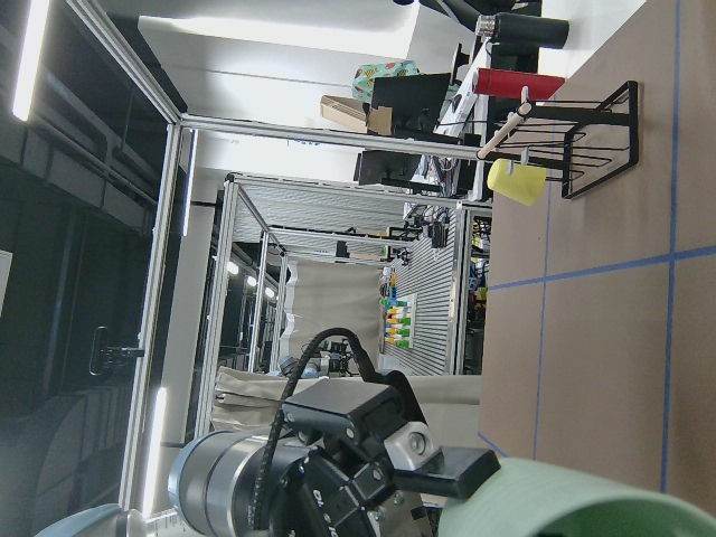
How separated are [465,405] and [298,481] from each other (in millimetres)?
1793

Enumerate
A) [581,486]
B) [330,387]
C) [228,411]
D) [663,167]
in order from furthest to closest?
[228,411], [663,167], [330,387], [581,486]

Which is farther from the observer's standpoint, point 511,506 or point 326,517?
point 326,517

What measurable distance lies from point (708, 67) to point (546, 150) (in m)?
0.491

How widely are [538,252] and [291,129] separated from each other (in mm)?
786

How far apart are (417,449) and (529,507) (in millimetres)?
64

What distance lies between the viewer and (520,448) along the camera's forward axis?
3.685ft

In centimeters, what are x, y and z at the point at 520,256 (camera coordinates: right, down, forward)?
(38.5, -2.3, 122.4)

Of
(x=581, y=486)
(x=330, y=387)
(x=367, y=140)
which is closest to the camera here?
(x=581, y=486)

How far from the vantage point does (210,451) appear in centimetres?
38.0

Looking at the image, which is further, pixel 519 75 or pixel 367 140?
pixel 367 140

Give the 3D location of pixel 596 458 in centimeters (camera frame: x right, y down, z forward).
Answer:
(37.3, 30.0, 80.6)

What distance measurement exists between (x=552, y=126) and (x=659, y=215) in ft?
1.459

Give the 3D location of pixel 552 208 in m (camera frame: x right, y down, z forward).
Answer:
(0.398, -0.119, 1.060)

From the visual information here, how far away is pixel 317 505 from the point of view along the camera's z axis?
0.296 meters

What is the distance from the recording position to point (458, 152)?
1489mm

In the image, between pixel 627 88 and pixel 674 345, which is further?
pixel 627 88

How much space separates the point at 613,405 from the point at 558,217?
39.7 centimetres

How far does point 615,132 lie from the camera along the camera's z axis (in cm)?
82.7

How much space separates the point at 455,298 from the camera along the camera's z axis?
6.794ft

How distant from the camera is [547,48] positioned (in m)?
1.439

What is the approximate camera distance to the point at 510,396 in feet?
3.978

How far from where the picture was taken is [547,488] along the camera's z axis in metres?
0.209
